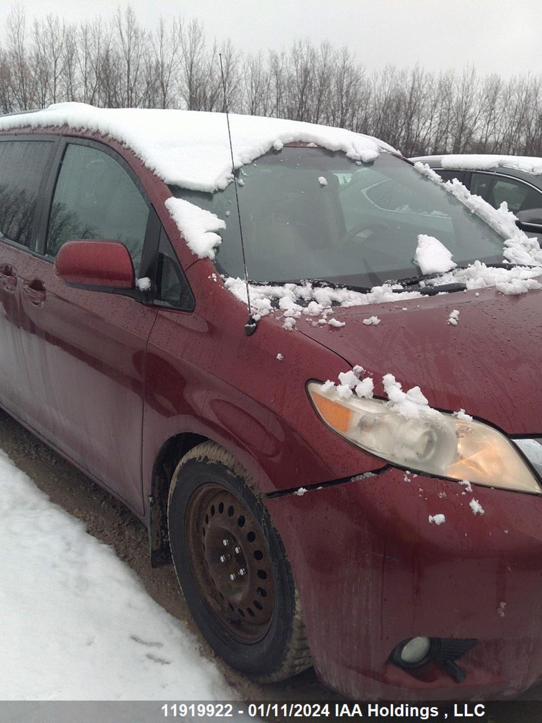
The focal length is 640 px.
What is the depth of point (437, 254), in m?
2.62
